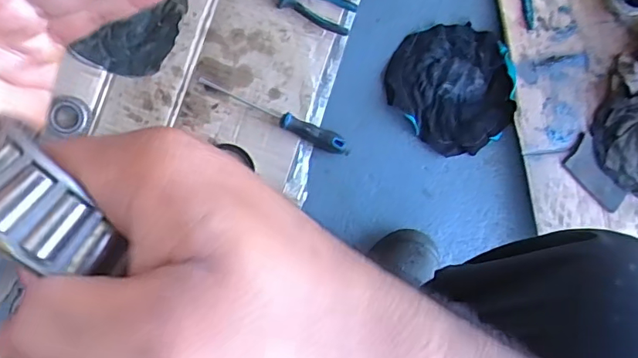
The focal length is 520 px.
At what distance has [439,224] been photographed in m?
0.76

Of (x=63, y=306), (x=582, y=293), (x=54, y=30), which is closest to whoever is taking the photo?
(x=63, y=306)

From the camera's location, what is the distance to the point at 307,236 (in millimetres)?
153

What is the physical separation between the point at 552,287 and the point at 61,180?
0.26m

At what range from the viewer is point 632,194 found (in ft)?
2.73

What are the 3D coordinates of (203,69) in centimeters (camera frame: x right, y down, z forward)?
(-15.9, -15.1, 72.3)

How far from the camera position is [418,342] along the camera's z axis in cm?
15.4

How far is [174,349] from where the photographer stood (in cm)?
11.5

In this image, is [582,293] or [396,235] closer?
[582,293]

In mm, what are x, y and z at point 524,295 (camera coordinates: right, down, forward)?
(121, 69, 308)

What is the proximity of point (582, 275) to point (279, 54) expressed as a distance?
21.72 inches

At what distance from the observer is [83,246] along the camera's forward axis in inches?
5.45

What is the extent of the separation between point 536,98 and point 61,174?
2.562ft

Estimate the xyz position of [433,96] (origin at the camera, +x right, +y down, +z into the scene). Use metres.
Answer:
(0.168, -0.122, 0.767)

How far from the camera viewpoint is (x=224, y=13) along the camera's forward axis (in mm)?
740

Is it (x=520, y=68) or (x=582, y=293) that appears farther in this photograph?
(x=520, y=68)

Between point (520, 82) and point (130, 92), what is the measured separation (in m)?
0.56

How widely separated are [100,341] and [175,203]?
3.5cm

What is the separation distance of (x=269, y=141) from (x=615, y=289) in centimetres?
52.0

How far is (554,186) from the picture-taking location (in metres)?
0.78

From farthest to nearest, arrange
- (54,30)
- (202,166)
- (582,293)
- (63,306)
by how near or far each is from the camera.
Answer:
(582,293) → (54,30) → (202,166) → (63,306)

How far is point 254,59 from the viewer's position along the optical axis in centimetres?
73.9

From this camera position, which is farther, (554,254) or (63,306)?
(554,254)
